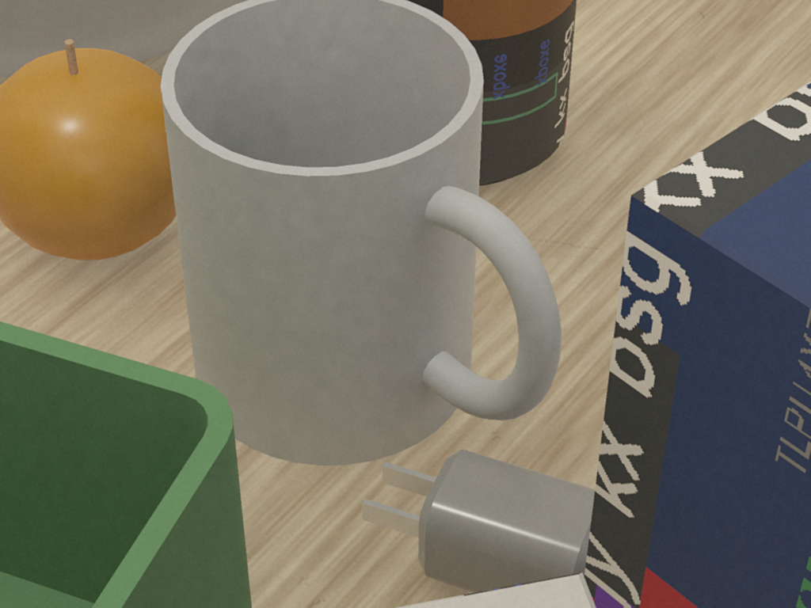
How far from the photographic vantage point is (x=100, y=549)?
37.8 cm

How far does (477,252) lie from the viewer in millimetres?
491

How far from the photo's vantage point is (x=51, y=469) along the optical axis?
0.364 m

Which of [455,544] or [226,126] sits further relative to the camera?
[226,126]

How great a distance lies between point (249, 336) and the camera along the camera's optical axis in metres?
0.405

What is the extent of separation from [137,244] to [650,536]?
256 millimetres

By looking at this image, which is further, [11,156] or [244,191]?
[11,156]

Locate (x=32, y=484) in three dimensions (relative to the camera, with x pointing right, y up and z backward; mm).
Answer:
(-83, -40, -371)

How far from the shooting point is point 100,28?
566 millimetres

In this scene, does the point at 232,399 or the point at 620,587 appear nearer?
the point at 620,587

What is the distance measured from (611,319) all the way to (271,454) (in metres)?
0.107

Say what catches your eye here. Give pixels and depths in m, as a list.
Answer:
- plug (490, 522): 0.382 m

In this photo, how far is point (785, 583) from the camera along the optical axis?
0.230 m

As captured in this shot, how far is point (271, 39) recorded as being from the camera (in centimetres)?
42.3

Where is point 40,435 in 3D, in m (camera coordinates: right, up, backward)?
(-0.078, -0.028, -0.357)

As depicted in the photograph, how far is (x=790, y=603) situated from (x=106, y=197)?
0.270 meters

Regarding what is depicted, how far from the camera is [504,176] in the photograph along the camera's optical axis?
1.661 feet

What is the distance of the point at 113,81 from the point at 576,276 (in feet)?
0.468
